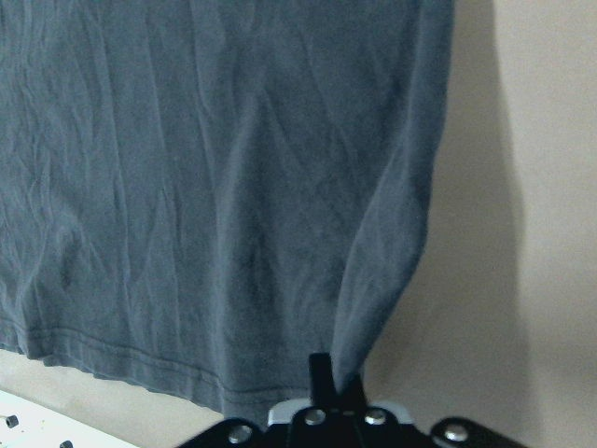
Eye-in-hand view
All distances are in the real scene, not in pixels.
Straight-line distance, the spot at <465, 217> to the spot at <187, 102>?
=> roughly 14.3 cm
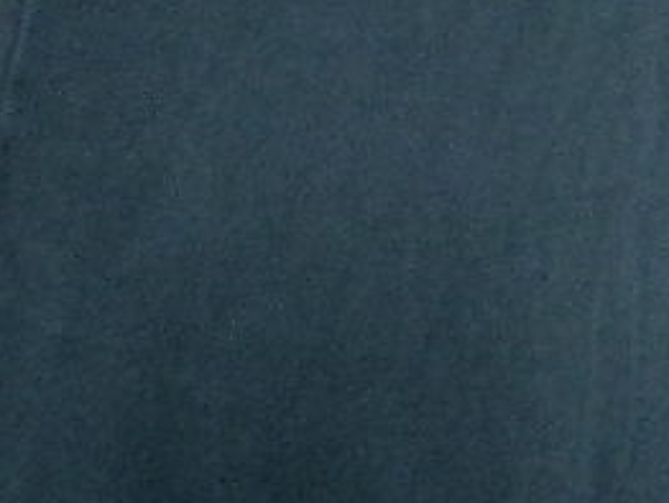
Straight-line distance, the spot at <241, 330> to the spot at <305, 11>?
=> roughly 7.4 cm
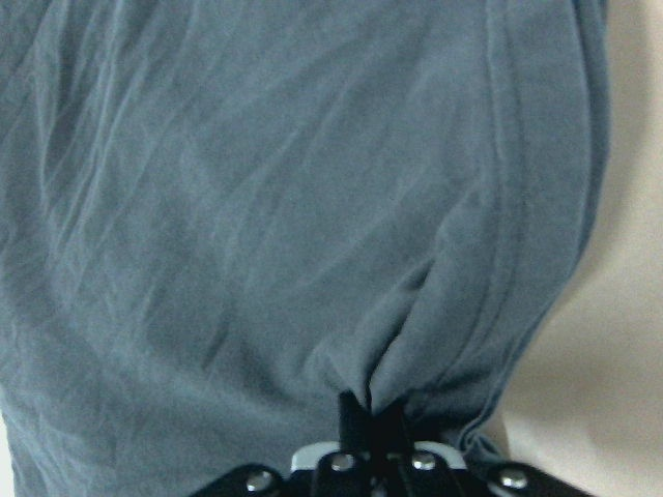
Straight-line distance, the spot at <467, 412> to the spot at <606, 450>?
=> roughly 4.2 cm
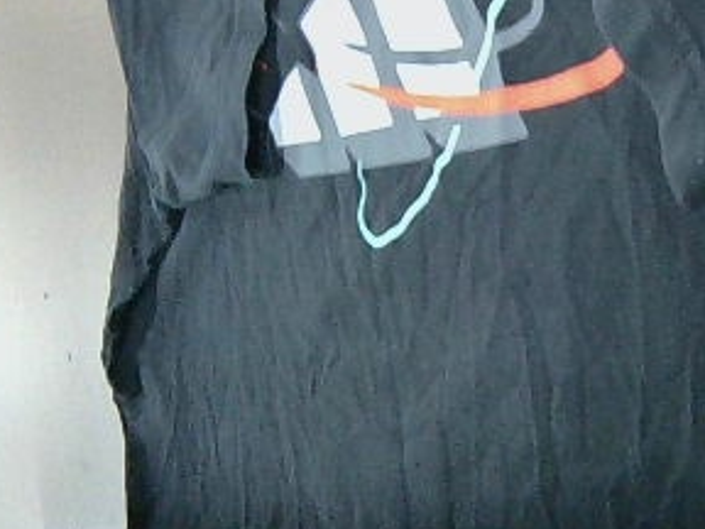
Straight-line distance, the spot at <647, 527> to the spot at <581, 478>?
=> roughly 2.6 cm
